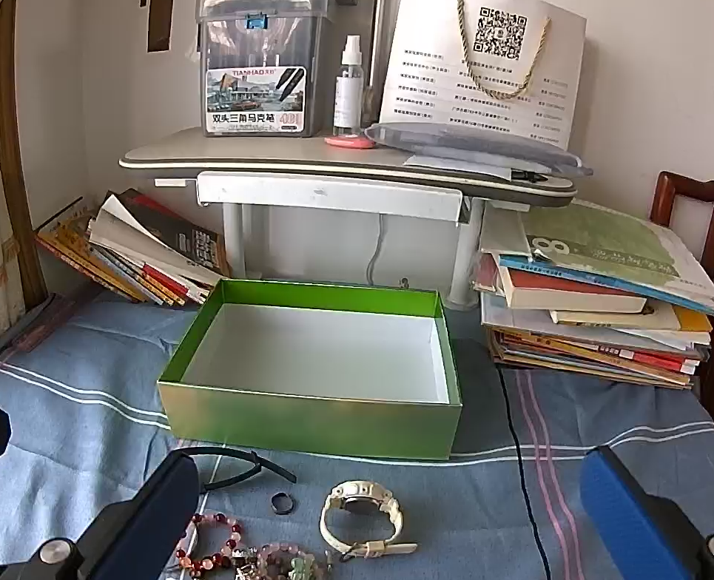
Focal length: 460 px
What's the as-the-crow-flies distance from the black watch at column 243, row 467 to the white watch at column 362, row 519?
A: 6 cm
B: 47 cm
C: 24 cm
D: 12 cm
D
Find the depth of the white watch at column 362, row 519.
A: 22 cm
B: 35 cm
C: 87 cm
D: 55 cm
B
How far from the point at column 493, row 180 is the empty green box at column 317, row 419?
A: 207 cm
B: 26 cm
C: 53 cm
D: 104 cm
B
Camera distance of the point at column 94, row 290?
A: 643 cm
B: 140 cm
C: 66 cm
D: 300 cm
C
